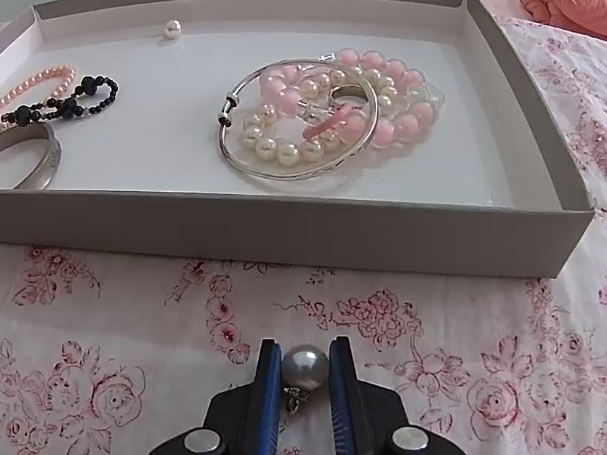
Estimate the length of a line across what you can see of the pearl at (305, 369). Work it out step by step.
Real size ≈ 1.3 cm
Edges: (305, 344), (305, 390)
Apparent size = 390 - 344 = 46 px
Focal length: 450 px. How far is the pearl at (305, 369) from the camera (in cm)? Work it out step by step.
Distance from the camera = focal length · real size / apparent size = 450 · 1.3 / 46 = 12.7 cm
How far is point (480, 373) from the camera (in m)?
0.124
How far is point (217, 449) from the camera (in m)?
0.072
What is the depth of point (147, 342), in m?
0.134
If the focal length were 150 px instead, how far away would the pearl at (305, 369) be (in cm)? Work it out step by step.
Distance from the camera = focal length · real size / apparent size = 150 · 1.3 / 46 = 4.2 cm
